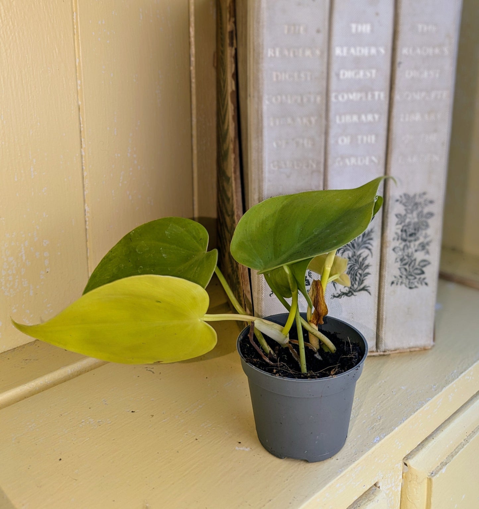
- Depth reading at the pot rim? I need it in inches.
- 16 in
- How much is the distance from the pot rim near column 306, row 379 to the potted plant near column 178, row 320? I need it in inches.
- 3 in
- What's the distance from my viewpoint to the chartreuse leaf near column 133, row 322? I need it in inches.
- 14 in
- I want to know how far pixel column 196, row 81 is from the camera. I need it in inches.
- 22 in
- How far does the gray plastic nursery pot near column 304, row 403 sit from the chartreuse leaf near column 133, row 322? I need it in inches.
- 4 in
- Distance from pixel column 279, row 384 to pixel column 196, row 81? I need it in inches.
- 10 in
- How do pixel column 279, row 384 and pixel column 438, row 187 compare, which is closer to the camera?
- Pixel column 279, row 384
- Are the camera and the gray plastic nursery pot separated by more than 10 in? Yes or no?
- Yes
